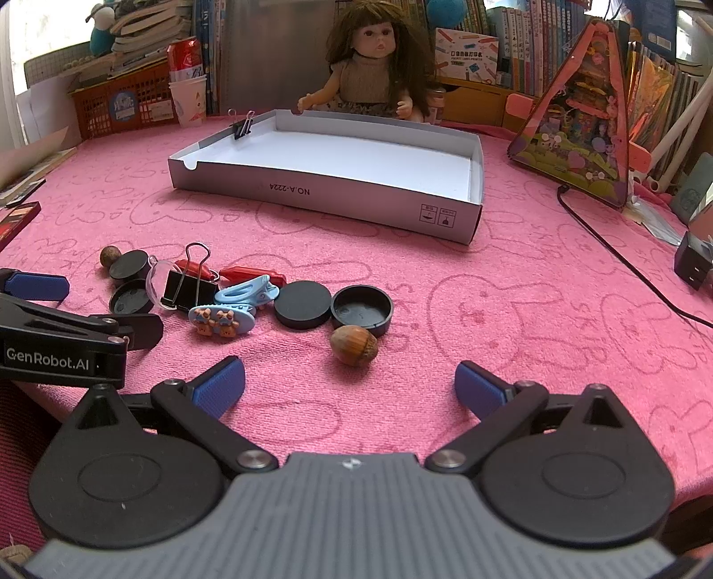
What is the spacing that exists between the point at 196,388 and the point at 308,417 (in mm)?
62

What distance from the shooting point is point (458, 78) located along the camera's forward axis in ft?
1.635

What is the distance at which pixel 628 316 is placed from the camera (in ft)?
0.624

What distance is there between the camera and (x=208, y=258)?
0.222 meters

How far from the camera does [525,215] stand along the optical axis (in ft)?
0.959

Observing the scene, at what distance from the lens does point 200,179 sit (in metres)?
0.289

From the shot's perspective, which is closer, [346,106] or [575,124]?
[575,124]

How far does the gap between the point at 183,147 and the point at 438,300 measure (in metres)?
0.443

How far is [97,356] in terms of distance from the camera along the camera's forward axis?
86 mm

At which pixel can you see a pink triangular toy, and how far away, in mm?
[584, 120], 319 mm

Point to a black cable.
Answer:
[624, 262]

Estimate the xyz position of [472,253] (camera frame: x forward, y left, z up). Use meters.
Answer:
(0.239, -0.091, 0.023)

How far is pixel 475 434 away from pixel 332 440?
86 mm

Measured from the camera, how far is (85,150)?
0.510 m

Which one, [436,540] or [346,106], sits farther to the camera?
[346,106]

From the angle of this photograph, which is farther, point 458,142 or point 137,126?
point 137,126

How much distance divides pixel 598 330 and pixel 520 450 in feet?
0.614

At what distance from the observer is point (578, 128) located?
1.082ft

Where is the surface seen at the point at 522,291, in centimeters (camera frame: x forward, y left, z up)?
(20.8, -11.8, -0.6)
